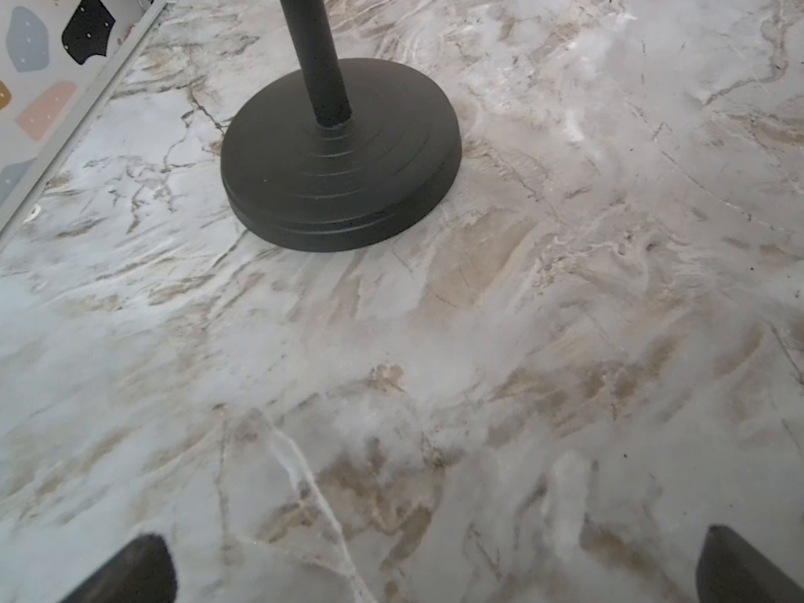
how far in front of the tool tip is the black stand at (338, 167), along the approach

15.7 cm.

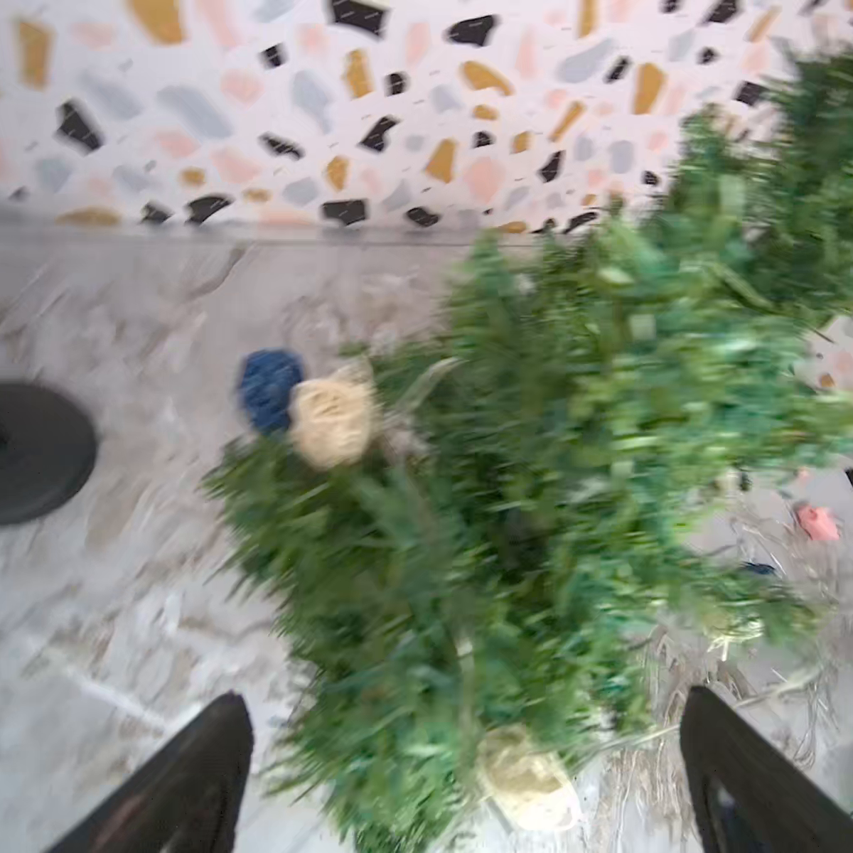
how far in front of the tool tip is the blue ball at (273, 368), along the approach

11.2 cm.

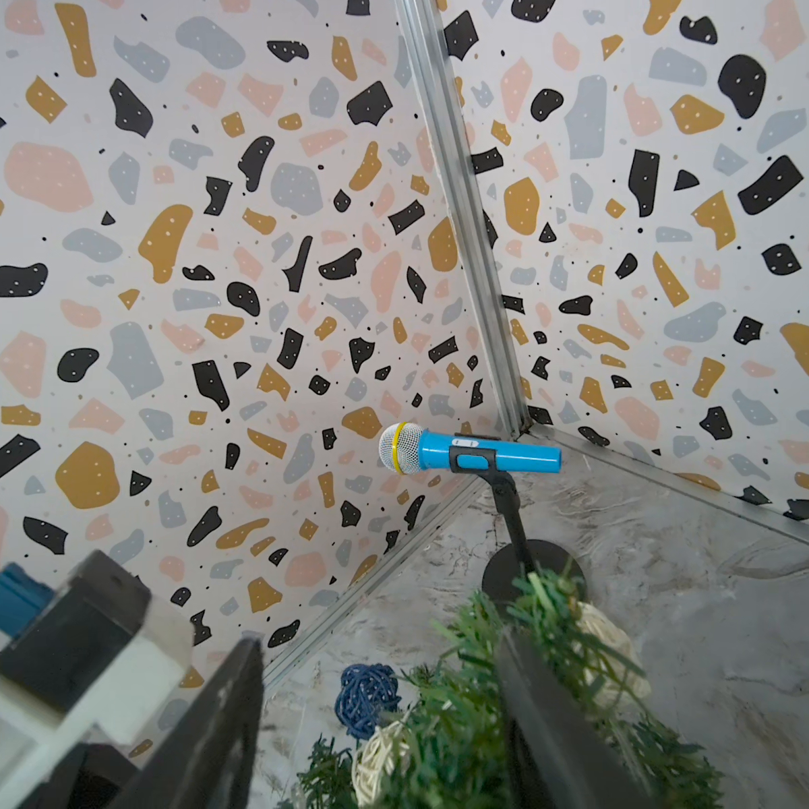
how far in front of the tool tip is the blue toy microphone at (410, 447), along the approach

32.2 cm.

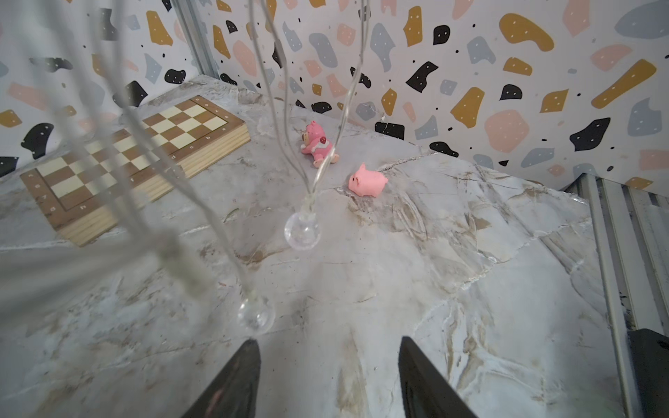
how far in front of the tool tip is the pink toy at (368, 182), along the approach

21.4 cm.

